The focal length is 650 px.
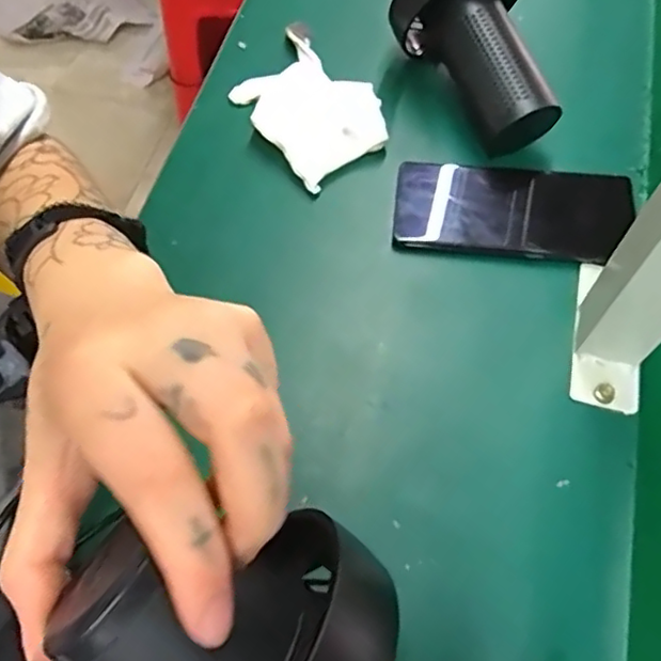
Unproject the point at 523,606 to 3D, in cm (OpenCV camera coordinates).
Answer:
(10.1, 14.4, 34.5)

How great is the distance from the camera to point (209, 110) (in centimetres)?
51.4

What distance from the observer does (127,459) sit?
0.163 metres

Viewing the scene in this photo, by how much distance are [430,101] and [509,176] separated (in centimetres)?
10.0

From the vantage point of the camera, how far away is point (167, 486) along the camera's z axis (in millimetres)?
161

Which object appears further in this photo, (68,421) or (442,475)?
(442,475)

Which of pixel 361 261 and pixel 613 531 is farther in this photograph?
pixel 361 261

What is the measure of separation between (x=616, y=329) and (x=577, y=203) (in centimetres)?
11.2

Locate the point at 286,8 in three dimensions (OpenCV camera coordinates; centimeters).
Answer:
(-3.9, -28.5, 56.5)

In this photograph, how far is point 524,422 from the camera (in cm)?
39.0

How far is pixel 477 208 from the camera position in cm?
44.5

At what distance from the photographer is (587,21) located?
0.557 m

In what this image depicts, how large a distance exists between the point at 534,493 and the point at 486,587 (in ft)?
0.192

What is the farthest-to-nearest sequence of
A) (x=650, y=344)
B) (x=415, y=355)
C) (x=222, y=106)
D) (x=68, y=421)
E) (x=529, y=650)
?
(x=222, y=106) > (x=415, y=355) > (x=650, y=344) > (x=529, y=650) > (x=68, y=421)

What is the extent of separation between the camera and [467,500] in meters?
0.376

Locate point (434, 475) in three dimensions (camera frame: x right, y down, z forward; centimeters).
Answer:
(6.1, 8.5, 38.4)

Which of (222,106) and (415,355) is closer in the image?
(415,355)

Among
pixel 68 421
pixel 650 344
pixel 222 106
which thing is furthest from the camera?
pixel 222 106

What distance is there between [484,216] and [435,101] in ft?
0.406

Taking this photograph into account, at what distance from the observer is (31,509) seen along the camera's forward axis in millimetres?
203

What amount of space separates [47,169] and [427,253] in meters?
0.241

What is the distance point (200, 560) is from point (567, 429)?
0.924ft

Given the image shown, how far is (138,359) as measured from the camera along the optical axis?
7.05 inches
